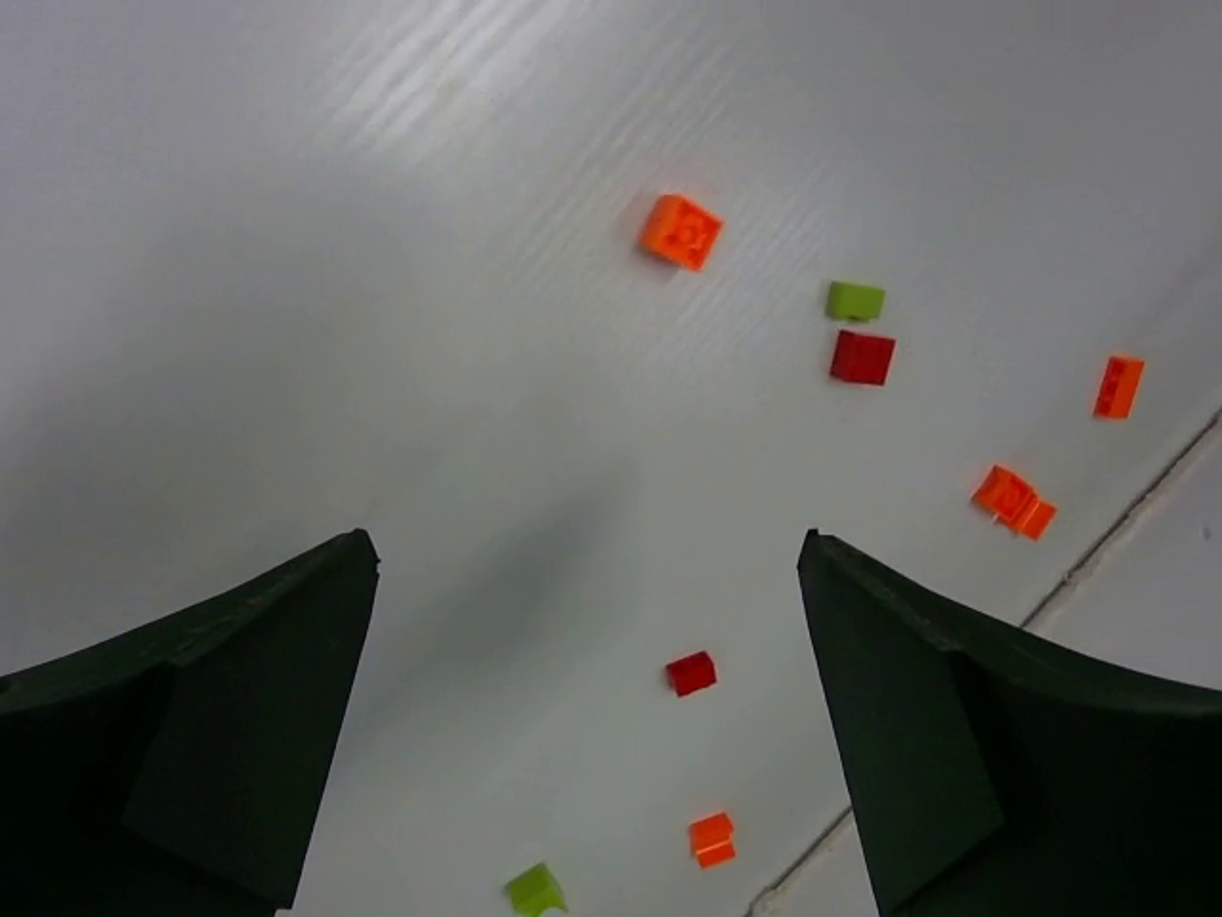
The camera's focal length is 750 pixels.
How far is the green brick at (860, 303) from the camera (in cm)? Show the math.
Actual size ≈ 1.7 cm
Endpoints: (829, 298), (880, 307)
Size in pixels = √((880 - 829)² + (307 - 298)²) = 52 px
Depth = focal length · actual size / size in pixels = 750 · 1.7 / 52 = 24.5 cm
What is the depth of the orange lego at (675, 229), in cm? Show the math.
Actual size ≈ 1.9 cm
Endpoints: (650, 216), (711, 247)
Size in pixels = √((711 - 650)² + (247 - 216)²) = 68 px
Depth = focal length · actual size / size in pixels = 750 · 1.9 / 68 = 21.0 cm
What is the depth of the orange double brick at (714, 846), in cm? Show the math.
Actual size ≈ 2.0 cm
Endpoints: (705, 817), (720, 863)
Size in pixels = √((720 - 705)² + (863 - 817)²) = 48 px
Depth = focal length · actual size / size in pixels = 750 · 2.0 / 48 = 31.2 cm
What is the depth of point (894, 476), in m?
0.274
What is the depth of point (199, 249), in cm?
18.1
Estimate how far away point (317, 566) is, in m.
0.124
